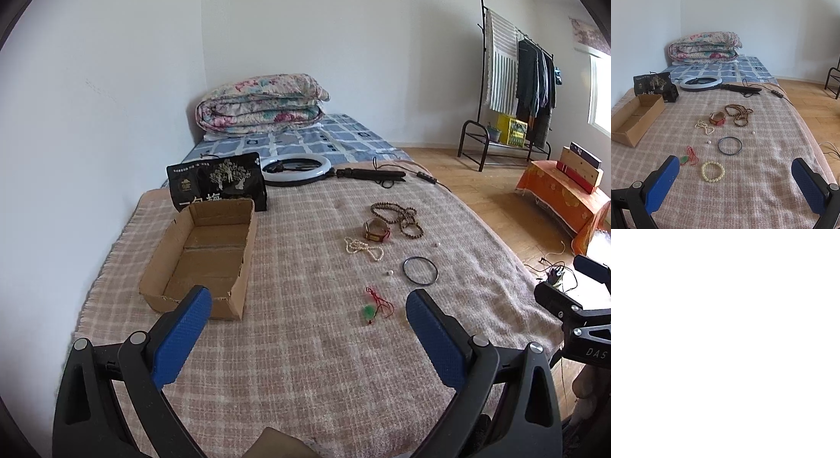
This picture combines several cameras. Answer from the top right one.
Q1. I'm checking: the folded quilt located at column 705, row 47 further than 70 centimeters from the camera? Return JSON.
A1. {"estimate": true}

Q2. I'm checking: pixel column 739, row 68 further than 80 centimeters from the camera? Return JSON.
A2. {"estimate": true}

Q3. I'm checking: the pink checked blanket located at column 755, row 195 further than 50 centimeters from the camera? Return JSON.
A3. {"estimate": false}

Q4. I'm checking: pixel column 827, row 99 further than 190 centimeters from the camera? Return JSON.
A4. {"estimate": false}

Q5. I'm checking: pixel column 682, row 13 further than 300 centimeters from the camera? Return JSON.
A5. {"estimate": false}

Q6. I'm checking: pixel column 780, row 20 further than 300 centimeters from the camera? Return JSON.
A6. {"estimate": false}

